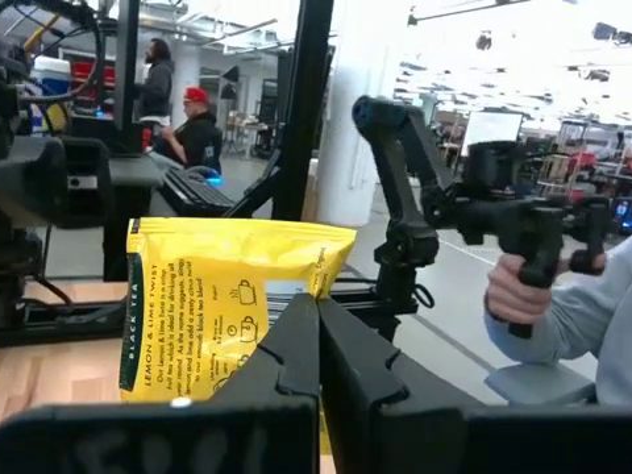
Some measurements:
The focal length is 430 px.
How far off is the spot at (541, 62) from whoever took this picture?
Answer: 5.08m
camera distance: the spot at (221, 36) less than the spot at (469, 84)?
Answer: yes
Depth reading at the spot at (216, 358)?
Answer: 0.12m
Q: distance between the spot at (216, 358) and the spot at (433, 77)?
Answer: 5.61m
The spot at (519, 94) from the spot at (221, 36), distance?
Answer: 3.48m
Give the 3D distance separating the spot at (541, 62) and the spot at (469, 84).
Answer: 0.80m
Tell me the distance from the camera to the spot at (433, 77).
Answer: 5.20m
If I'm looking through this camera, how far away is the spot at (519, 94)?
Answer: 5.19m
